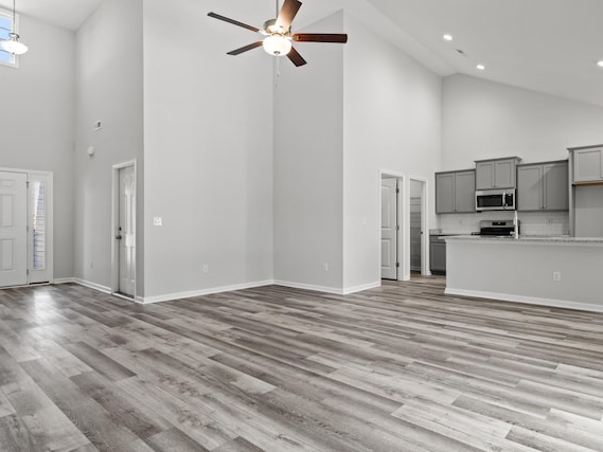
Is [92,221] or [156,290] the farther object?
[92,221]

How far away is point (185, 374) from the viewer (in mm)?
2883

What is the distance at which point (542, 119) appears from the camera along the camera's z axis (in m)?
7.68

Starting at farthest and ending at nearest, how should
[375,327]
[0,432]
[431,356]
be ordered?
[375,327], [431,356], [0,432]

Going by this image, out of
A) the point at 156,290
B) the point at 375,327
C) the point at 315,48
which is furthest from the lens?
the point at 315,48

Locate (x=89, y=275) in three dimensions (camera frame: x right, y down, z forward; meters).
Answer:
(-3.99, 0.94, 7.19)

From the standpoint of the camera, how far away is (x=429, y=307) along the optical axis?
5149 mm

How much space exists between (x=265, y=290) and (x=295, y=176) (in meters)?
2.12

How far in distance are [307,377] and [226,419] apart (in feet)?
2.51

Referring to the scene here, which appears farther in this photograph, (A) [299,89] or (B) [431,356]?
(A) [299,89]

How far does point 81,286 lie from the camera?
7.22 m

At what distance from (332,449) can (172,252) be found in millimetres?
4501

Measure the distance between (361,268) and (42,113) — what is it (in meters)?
6.85

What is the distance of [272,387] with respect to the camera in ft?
8.60

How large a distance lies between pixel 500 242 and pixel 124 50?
21.5ft

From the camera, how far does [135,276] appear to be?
5716 millimetres

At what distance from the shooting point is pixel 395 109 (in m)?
7.56

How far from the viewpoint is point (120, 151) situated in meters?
6.15

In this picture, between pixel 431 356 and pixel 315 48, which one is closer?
pixel 431 356

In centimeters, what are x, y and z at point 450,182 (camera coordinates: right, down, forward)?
(345, -100, 867)

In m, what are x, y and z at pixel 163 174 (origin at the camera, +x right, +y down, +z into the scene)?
(-2.07, -0.78, 5.72)

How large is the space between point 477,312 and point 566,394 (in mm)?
2355

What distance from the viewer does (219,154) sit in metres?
6.44
